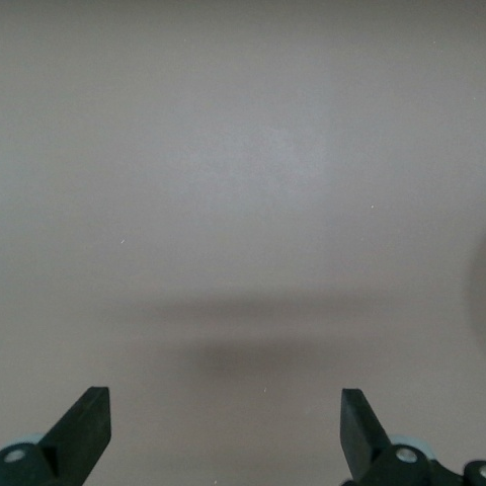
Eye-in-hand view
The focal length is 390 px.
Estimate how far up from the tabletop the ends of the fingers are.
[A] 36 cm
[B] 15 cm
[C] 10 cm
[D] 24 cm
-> [A]
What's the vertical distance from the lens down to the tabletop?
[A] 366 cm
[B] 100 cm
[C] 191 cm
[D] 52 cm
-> [D]
